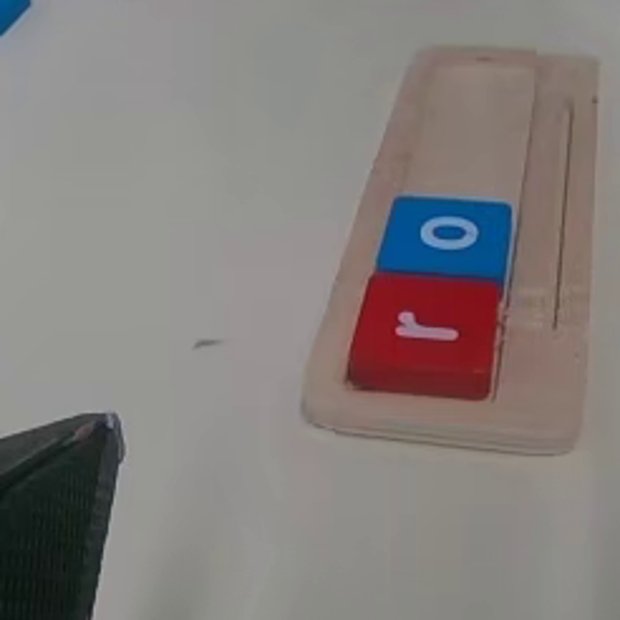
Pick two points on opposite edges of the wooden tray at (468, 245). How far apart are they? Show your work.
Real size ≈ 6.9 cm
Endpoints: (351, 233), (592, 259)
Size in the image = √((592 - 351)² + (259 - 233)²) = 242 px
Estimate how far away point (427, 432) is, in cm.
23.7
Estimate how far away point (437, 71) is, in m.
0.36
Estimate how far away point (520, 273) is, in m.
0.27
